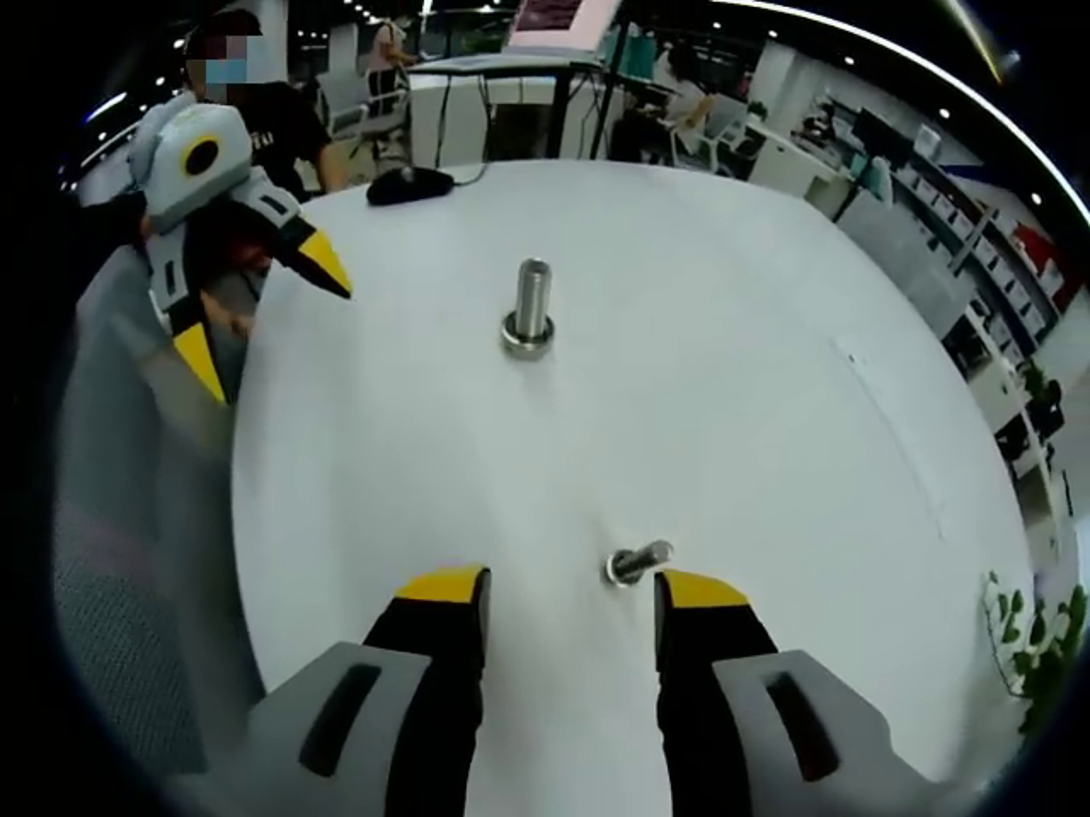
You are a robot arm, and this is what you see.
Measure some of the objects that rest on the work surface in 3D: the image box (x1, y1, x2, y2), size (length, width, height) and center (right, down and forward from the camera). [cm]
- silver metal bolt: [605, 540, 673, 586], [1.8, 1.2, 5.8], [4.0, 7.2, 15.1] cm
- silver metal bolt: [501, 259, 555, 361], [3.2, 2.8, 6.7], [-1.0, -5.7, 22.3] cm

